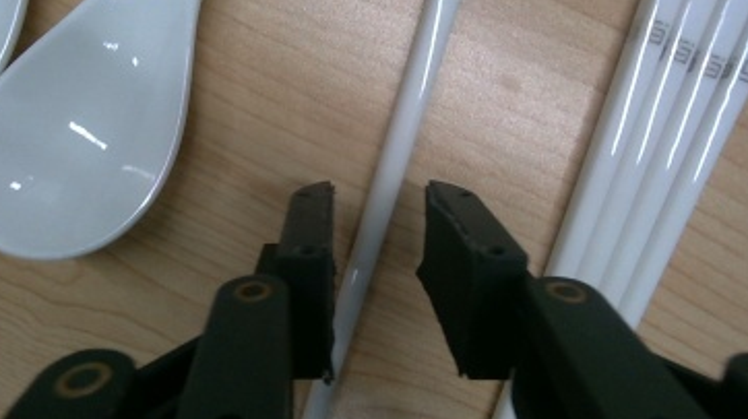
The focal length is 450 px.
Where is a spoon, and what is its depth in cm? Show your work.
Pixel: (71, 135)
Endpoints: (43, 37), (169, 165)
Span in the image = sqrt((169 - 43)^2 + (165 - 37)^2) = 180 px
Physical span ≈ 4.0 cm
Distance from the camera = focal length * physical span / span in the image = 450 * 4.0 / 180 = 10.0 cm
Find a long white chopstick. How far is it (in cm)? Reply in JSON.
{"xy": [426, 46], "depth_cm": 11.0}
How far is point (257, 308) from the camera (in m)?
0.065
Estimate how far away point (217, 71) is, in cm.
11.1
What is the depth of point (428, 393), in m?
0.124
